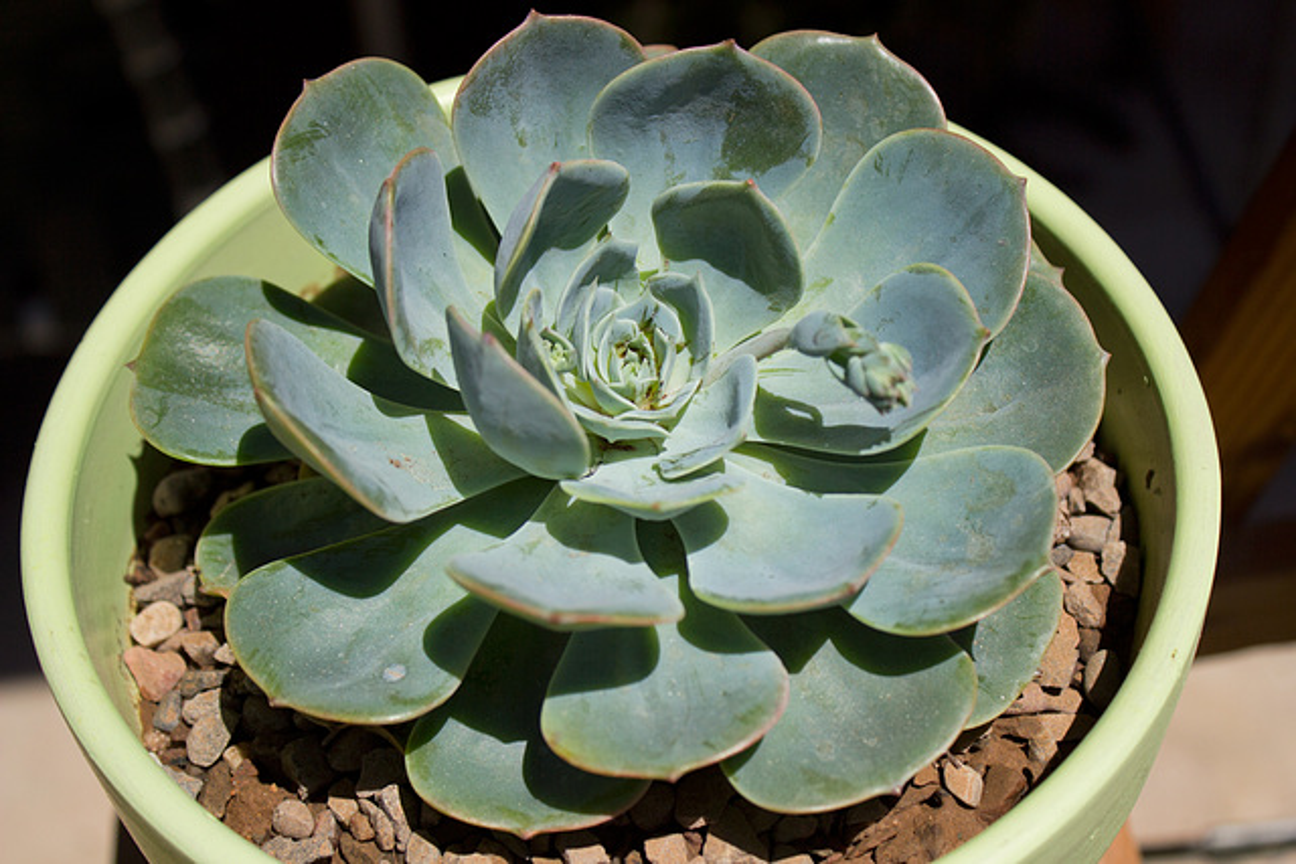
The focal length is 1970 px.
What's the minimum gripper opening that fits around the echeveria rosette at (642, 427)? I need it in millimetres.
154 mm.
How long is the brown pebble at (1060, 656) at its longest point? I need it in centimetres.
1.2 cm.
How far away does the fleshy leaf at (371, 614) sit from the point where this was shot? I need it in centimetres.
31.2 cm.
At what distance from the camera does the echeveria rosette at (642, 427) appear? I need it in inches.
12.6 in.
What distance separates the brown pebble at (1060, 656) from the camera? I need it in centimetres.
33.2 cm.
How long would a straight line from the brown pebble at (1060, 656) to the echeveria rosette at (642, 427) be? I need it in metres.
0.081 m.
